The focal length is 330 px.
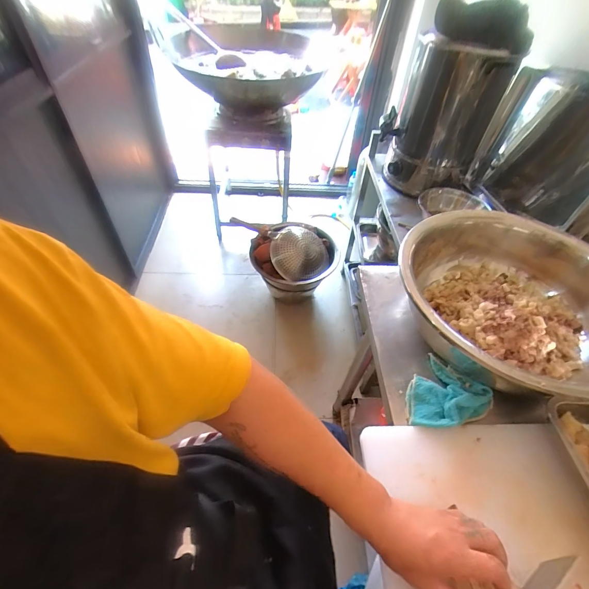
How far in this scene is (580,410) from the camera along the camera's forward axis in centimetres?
52.6

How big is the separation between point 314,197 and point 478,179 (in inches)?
46.78

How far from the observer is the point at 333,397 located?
4.680 feet

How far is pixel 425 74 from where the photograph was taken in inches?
39.17

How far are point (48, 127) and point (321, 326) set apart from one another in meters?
1.28

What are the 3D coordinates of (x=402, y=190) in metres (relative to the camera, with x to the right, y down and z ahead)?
(0.401, -0.387, 1.216)

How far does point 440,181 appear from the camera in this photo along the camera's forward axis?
1150 millimetres

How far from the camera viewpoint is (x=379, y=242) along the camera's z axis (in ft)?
4.76

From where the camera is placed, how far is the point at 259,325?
1.62 meters

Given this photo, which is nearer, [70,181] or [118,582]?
[118,582]

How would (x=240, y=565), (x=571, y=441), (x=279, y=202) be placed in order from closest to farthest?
(x=240, y=565) → (x=571, y=441) → (x=279, y=202)

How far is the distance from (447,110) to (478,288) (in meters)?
0.62

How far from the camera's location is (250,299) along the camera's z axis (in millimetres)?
1709

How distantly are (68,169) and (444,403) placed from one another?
4.281 feet

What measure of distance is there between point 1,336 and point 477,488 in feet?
1.85

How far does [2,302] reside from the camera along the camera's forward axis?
0.567ft

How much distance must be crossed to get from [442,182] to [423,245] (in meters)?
0.59

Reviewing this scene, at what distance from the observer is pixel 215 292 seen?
1769 millimetres

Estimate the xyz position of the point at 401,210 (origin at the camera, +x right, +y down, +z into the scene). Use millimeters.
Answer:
(367, -291, 1131)

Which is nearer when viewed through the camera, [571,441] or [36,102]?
[571,441]

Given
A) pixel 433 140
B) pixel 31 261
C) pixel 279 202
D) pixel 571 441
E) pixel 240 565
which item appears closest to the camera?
pixel 31 261

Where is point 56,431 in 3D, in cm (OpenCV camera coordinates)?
(-13.9, 8.0, 19.1)

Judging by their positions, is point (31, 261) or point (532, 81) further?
point (532, 81)
